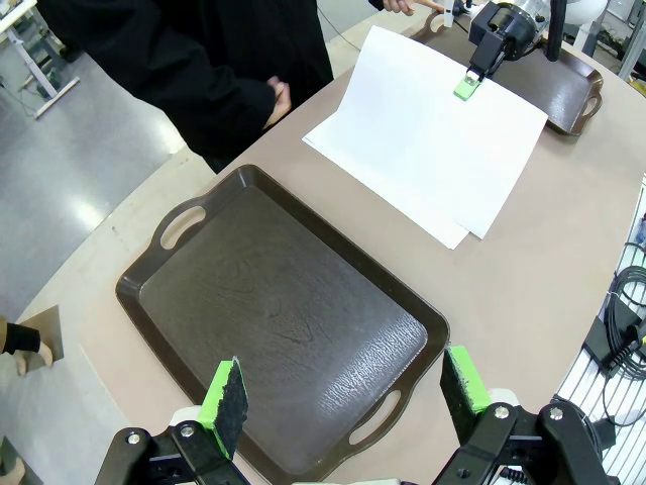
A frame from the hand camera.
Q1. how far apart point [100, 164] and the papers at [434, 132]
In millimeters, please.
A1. 2032

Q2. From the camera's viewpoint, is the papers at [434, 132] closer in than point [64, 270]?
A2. yes

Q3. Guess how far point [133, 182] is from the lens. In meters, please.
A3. 1.751

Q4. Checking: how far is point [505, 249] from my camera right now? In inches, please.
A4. 18.7

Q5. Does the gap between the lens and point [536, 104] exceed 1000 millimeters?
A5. no

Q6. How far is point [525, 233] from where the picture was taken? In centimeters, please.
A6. 48.1

